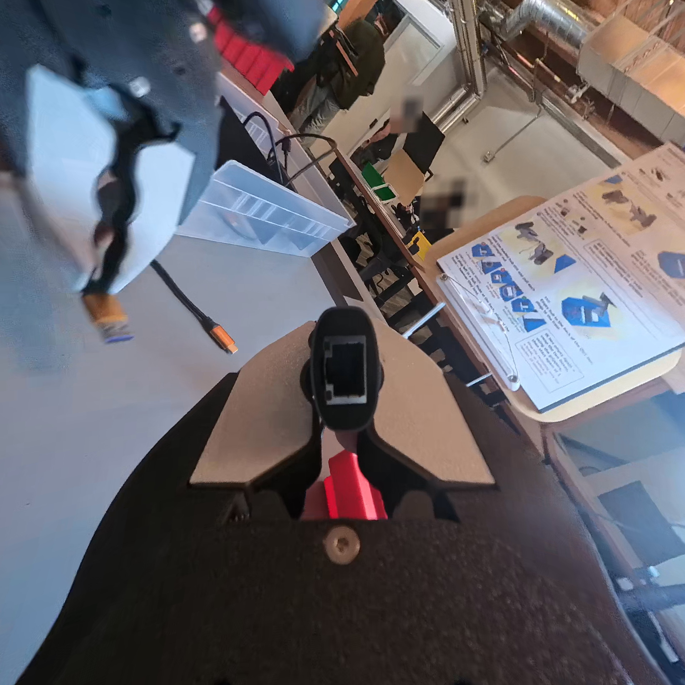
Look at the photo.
[request] Tell me the distance from the camera to the point at (681, 488).
a. 1.994 m
b. 3.063 m
[reply] b. 3.063 m
[request] Is it the point at (165, 460) or the point at (42, 388) that's closer to the camera?
a. the point at (42, 388)
b. the point at (165, 460)
[reply] b. the point at (165, 460)
[request] the depth at the point at (675, 21)?
a. 0.480 m
b. 2.441 m
c. 1.419 m
d. 0.826 m
[reply] b. 2.441 m
[request] Distance from camera to the point at (279, 470): does it exceed 0.04 m?
a. No
b. Yes
[reply] b. Yes
[request] Depth of the point at (368, 353) from the viewer?
a. 0.110 m
b. 0.023 m
c. 0.065 m
d. 0.038 m
[reply] c. 0.065 m
[request] Depth of the point at (477, 446) from the viewer?
a. 0.120 m
b. 0.071 m
[reply] b. 0.071 m
